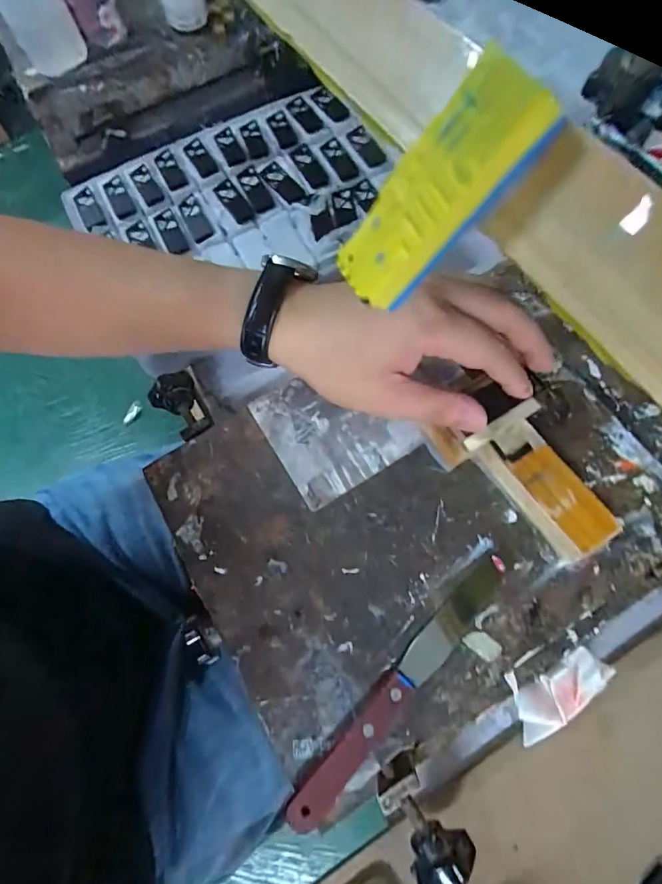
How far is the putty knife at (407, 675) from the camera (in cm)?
26.2
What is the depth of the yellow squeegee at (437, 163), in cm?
10.4
